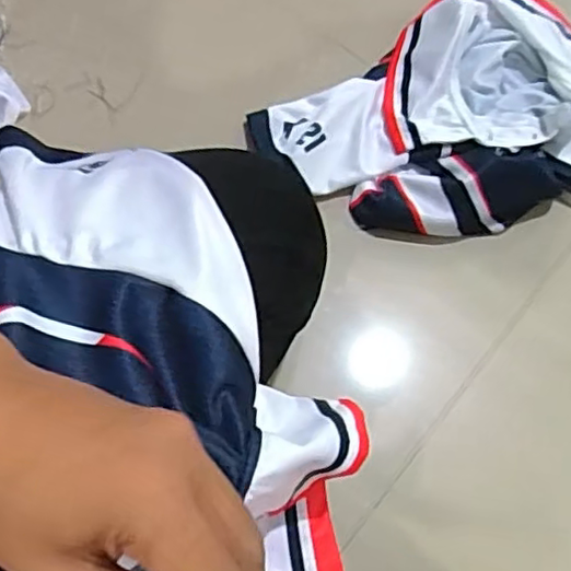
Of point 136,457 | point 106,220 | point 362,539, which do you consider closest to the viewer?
point 136,457

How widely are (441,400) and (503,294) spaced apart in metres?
0.108

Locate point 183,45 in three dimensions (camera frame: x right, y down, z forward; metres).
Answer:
(-0.100, -0.233, 0.690)

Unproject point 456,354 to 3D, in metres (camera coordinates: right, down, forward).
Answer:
(0.138, 0.056, 0.576)

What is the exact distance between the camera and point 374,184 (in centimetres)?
62.4

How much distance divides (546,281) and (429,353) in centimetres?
12.4

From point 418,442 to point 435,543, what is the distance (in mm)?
75

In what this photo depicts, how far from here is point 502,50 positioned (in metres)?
0.679

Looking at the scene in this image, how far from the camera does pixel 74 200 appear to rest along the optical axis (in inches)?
17.11

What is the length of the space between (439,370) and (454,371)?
0.012 m

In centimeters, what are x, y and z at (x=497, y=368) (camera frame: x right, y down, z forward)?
(16.8, 6.6, 56.8)

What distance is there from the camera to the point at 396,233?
2.047 feet

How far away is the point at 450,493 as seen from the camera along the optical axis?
529 millimetres

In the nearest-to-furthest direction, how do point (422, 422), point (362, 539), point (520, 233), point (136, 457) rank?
1. point (136, 457)
2. point (362, 539)
3. point (422, 422)
4. point (520, 233)

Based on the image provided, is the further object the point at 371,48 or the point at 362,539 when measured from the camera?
the point at 371,48

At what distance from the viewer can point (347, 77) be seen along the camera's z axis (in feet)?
2.227

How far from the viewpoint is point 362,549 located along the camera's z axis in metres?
0.500

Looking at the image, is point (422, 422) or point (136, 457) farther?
point (422, 422)

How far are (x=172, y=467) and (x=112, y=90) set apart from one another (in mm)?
502

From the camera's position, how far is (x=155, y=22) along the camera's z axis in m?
0.697

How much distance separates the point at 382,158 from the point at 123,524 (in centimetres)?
46.5

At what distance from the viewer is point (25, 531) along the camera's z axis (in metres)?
0.244

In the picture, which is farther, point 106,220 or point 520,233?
point 520,233
